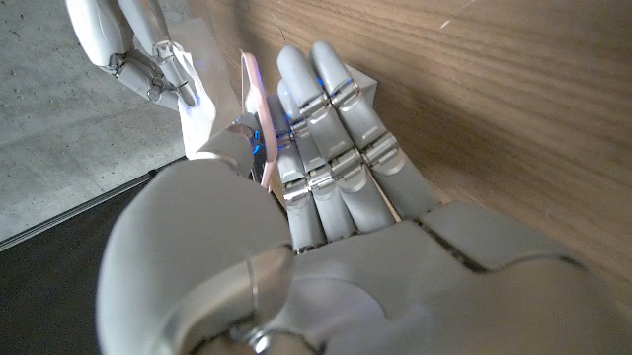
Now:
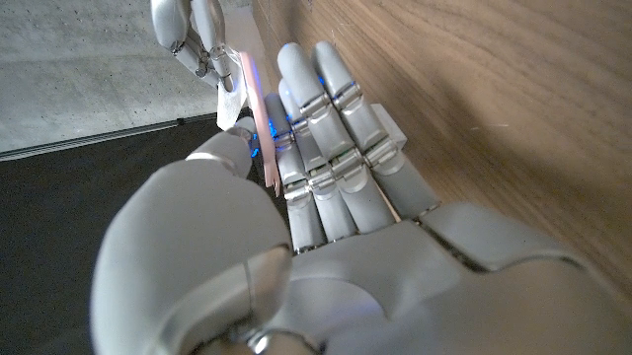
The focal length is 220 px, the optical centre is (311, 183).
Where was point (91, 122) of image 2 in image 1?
[56, 202]
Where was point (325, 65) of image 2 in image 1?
moved
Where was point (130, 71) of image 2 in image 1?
[88, 136]
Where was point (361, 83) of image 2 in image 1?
hidden
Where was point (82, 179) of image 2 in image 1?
[53, 264]
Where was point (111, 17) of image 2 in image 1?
[54, 86]
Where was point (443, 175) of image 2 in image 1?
[428, 99]
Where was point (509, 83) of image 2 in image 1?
out of view
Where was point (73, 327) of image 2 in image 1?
out of view
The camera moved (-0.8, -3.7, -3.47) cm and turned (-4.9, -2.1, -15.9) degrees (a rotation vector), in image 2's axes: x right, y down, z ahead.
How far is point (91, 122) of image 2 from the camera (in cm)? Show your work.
Same point in image 1: (56, 202)
Lens distortion: small
Without the rotation = (56, 202) rotated by (4.9, 2.1, 15.9) degrees = (79, 116)
Disparity in x = 79 - 91 = -12 px
Pixels from centre = 79 - 311 = -232 px
Depth = (focal length * move right - pixels from centre * move ahead) / disparity = (220 * (-0.8) - (-232) * (-3.47)) / (-12) = (-176 - 805.04) / (-12) = -981.04 / (-12) = 81.8 cm
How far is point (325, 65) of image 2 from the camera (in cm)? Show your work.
Same point in image 1: it moved, so can't triangulate
Depth by eye ≈ 10.7 cm
